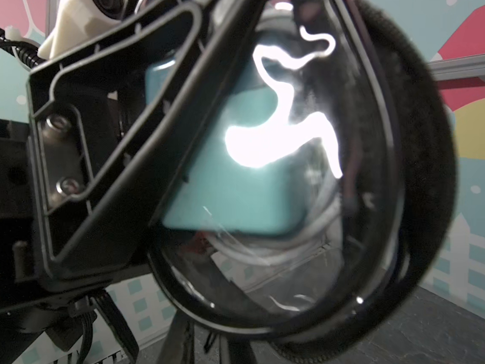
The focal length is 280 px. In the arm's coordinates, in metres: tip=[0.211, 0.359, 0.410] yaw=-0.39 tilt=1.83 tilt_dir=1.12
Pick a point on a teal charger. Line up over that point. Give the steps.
Teal charger: pixel (233, 184)
Spot straight below the gripper: (203, 329)
Offset right in the picture ≈ 0.017 m
Offset up in the picture ≈ -0.017 m, ignoring height (the point only appears above the landing spot because of the viewpoint)
Picture right, in the arm's axes = (cos(yaw), sin(yaw)) = (cos(-0.39), sin(-0.39)) = (0.925, -0.380)
Picture up, in the arm's axes = (-sin(yaw), cos(yaw)) = (0.380, 0.925)
Move = offset right × picture right + offset up × picture up = 0.017 × (0.925, -0.380) + (-0.017) × (0.380, 0.925) = (0.009, -0.022) m
Target = tip + move = (0.211, 0.359) + (0.009, -0.022) = (0.220, 0.337) m
Distance to move = √(0.009² + (-0.022)²) = 0.024 m
Lined up to begin with (within 0.02 m)? 0.024 ≥ 0.02, so no
